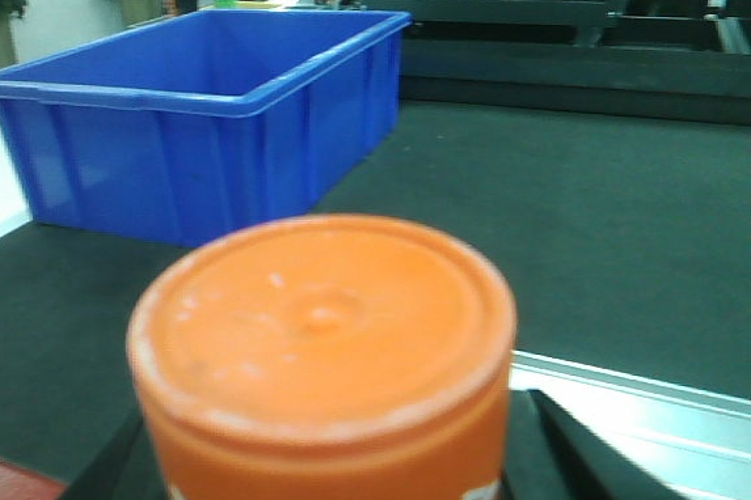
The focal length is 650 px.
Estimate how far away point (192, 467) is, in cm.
7.0
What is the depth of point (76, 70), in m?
0.778
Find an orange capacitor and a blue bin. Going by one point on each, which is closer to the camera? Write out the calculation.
Orange capacitor: pixel (321, 357), depth ≈ 7.5 cm
Blue bin: pixel (190, 128), depth ≈ 59.9 cm
Comparison: 7.5 < 59.9
Answer: orange capacitor
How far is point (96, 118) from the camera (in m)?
0.639
